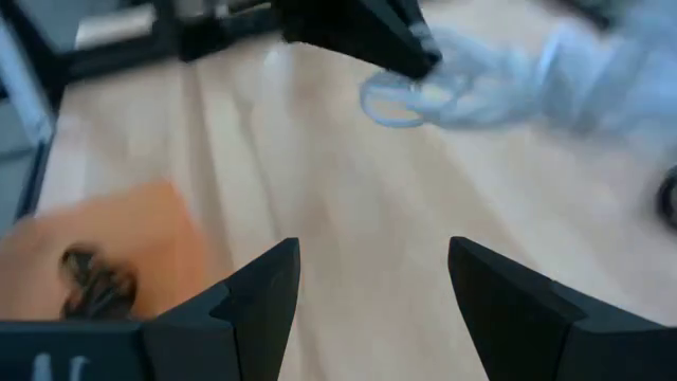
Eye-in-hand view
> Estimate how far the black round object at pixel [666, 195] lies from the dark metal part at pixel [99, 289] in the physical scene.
46.0 cm
